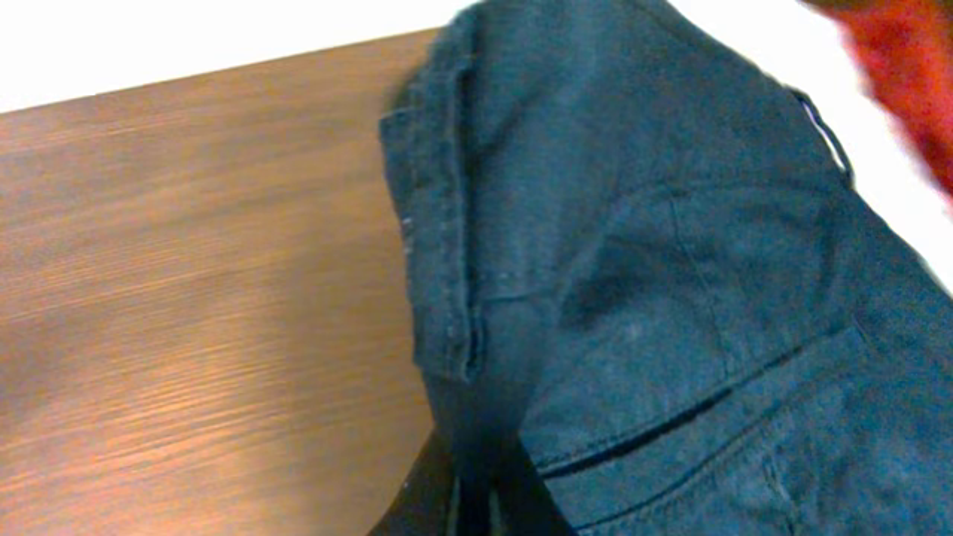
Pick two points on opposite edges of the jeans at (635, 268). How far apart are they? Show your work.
Real span ≈ 29.2 cm
Edges: (407, 268), (925, 268)
Apparent span = 925 - 407 = 518 px
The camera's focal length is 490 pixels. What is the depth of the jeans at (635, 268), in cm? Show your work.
Depth = focal length × real span / apparent span = 490 × 29.2 / 518 = 27.6 cm
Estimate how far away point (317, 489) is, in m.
0.255
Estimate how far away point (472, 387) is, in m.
0.256
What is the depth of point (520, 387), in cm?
25.2
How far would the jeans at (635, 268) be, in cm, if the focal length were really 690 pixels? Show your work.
Depth = focal length × real span / apparent span = 690 × 29.2 / 518 = 38.9 cm
